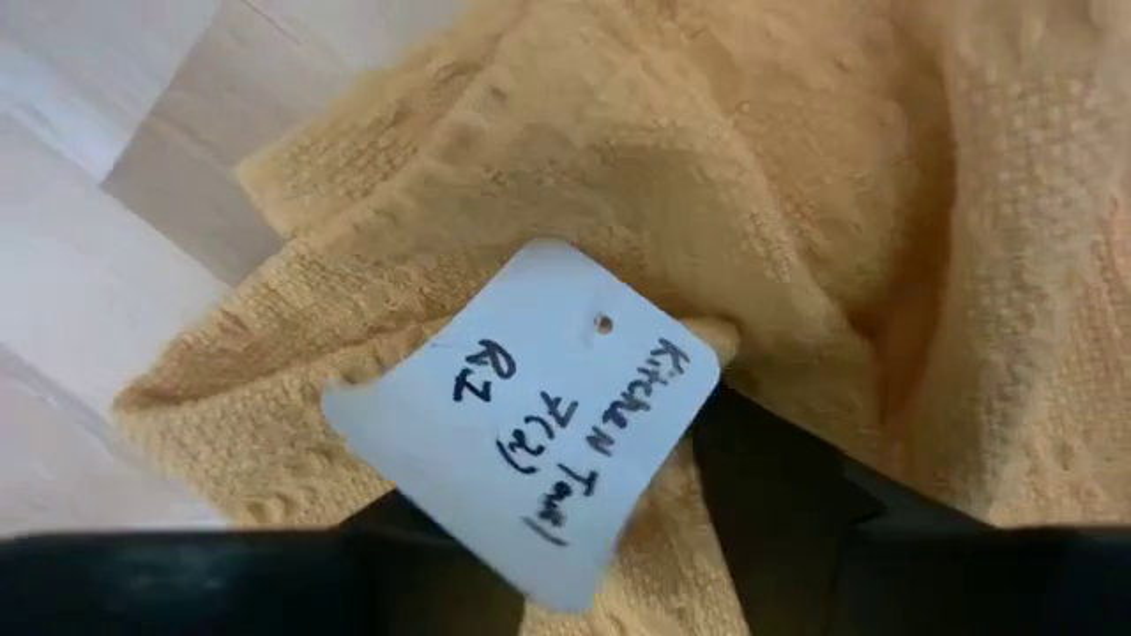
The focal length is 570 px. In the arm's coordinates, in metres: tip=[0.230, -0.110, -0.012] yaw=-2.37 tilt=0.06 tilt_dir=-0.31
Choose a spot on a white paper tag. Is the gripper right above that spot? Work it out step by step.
White paper tag: pixel (532, 416)
Where the gripper would land: (619, 415)
Error right in the picture ≈ -0.014 m
Error up in the picture ≈ 0.013 m
Picture right, in the arm's axes = (cos(yaw), sin(yaw)) = (cos(-2.37), sin(-2.37)) = (-0.717, -0.697)
Picture up, in the arm's axes = (-sin(yaw), cos(yaw)) = (0.697, -0.717)
Move = error right × picture right + error up × picture up = -0.014 × (-0.717, -0.697) + 0.013 × (0.697, -0.717) = (0.019, 0.000) m
New position = tip + move = (0.230, -0.110) + (0.019, 0.000) = (0.249, -0.110) m
Distance to move = √(0.019² + 0.000²) = 0.019 m
Lined up (within 0.02 m)? 0.019 < 0.02, so yes
